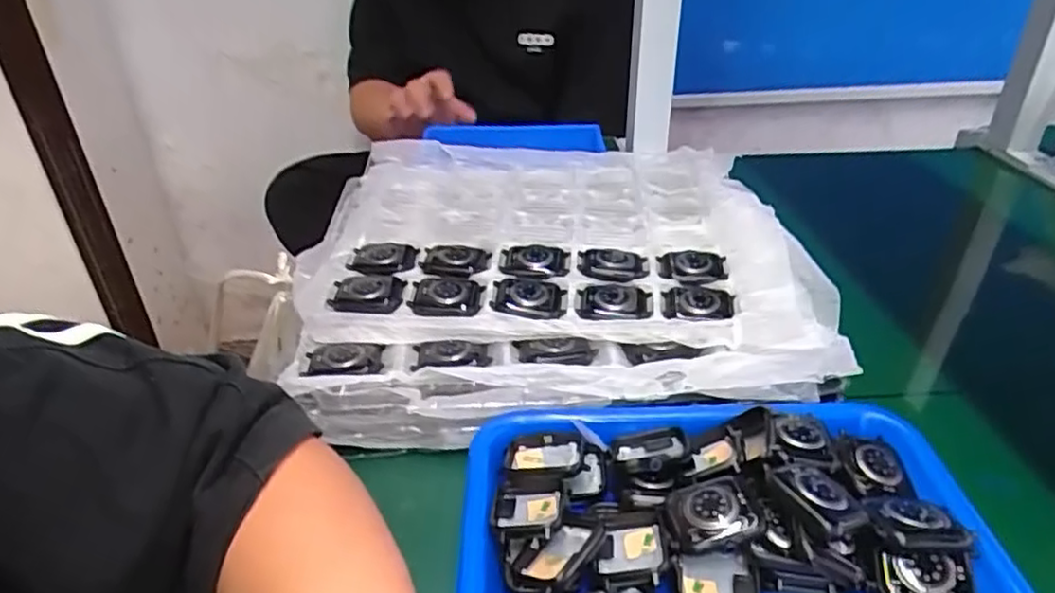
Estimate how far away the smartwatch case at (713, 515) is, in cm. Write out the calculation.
Endpoints: (672, 539), (761, 513)
Actual span ≈ 4.4 cm
Span in the image = sqrt((761 - 672)^2 + (539 - 513)^2) = 93 px
Focal length ≈ 690 px
Distance from the camera = focal length * actual span / span in the image = 690 * 4.4 / 93 = 32.6 cm
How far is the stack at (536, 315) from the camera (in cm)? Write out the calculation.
Endpoints: (294, 293), (839, 293)
Actual span ≈ 42.4 cm
Span in the image = 839 - 294 = 545 px
Distance from the camera = focal length * actual span / span in the image = 690 * 42.4 / 545 = 53.7 cm
